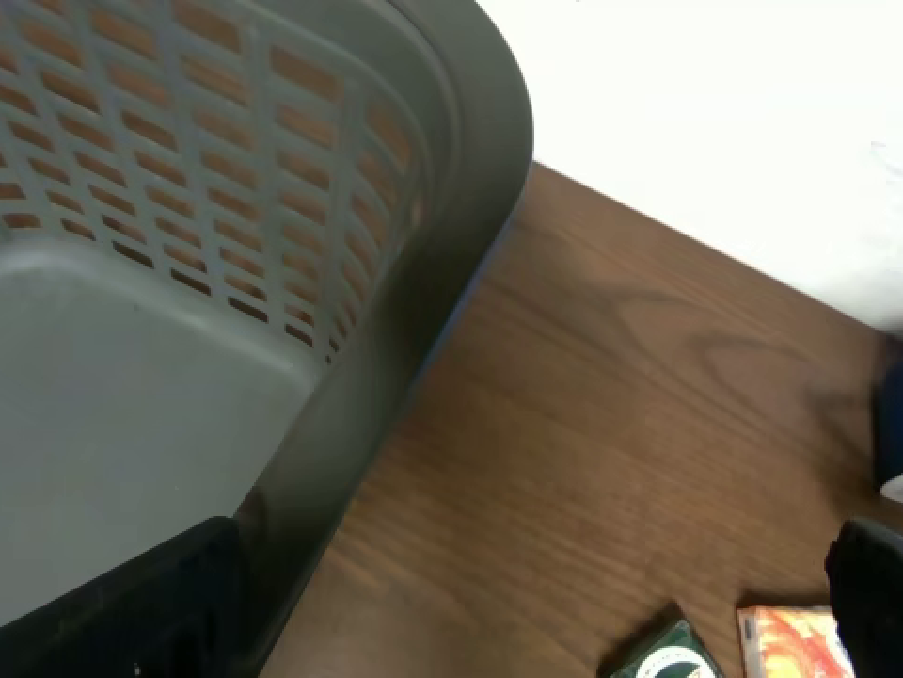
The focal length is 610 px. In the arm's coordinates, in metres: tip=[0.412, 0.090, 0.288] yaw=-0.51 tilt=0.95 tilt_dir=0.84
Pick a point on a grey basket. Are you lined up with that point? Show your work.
Grey basket: pixel (234, 166)
Going straight down, the gripper lands at: (376, 619)
Error right in the picture ≈ -0.092 m
Error up in the picture ≈ 0.170 m
Picture right, in the arm's axes = (cos(yaw), sin(yaw)) = (cos(-0.51), sin(-0.51)) = (0.873, -0.488)
Picture up, in the arm's axes = (-sin(yaw), cos(yaw)) = (0.488, 0.873)
Move = error right × picture right + error up × picture up = -0.092 × (0.873, -0.488) + 0.170 × (0.488, 0.873) = (0.003, 0.193) m
New position = tip + move = (0.412, 0.090) + (0.003, 0.193) = (0.415, 0.283) m
Distance to move = √(0.003² + 0.193²) = 0.193 m
Lined up (within 0.02 m)? 0.193 ≥ 0.02, so no
